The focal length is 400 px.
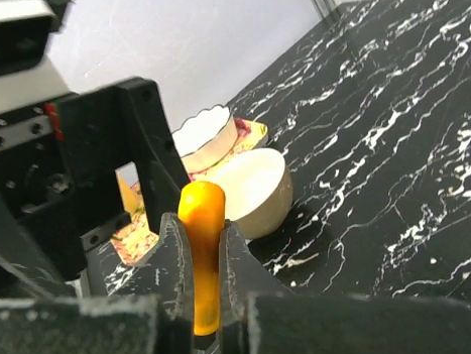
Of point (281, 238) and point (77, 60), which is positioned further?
point (77, 60)

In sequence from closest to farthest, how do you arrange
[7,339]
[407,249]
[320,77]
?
[7,339] < [407,249] < [320,77]

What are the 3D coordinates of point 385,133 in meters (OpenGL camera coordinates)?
(0.176, 0.051, -0.472)

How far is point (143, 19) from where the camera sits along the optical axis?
74.1 centimetres

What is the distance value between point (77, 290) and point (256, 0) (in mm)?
648

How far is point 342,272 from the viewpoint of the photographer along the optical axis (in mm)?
366

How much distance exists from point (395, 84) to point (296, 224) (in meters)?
0.244

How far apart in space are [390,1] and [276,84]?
25.2 centimetres

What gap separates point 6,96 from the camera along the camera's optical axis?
193 mm

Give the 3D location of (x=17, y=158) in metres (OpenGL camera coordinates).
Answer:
(-0.113, 0.009, -0.199)

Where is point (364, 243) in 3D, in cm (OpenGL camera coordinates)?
(12.1, -6.2, -37.5)

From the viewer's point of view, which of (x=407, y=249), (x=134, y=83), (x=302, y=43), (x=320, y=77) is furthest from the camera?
(x=302, y=43)

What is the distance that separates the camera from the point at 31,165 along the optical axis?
0.205 metres

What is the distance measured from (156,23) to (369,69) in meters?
0.409

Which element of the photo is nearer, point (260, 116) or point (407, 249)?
point (407, 249)

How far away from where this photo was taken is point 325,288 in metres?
0.364

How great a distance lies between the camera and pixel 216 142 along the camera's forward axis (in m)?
0.619

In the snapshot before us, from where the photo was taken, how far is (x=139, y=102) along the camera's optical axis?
0.731 ft

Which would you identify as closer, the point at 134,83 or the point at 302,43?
the point at 134,83

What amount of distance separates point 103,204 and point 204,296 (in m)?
0.137

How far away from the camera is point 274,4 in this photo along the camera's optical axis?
835mm

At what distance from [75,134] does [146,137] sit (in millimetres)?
39

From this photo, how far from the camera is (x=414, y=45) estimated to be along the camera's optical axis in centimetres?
57.3
